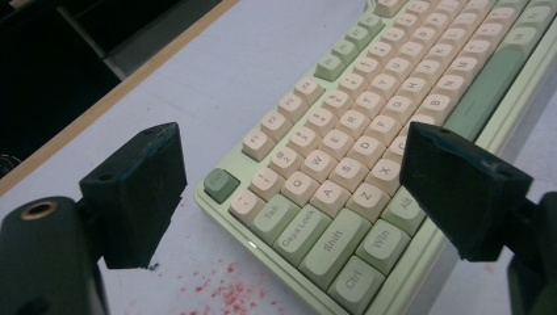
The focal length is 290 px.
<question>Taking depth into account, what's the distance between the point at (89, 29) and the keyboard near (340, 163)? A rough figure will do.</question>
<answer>160 cm</answer>
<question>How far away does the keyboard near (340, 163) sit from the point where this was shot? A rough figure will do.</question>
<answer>17 cm</answer>
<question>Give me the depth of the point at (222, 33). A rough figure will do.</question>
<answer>41 cm</answer>
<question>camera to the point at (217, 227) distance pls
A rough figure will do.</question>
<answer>21 cm</answer>
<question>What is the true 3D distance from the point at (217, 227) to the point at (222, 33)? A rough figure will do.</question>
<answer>30 cm</answer>
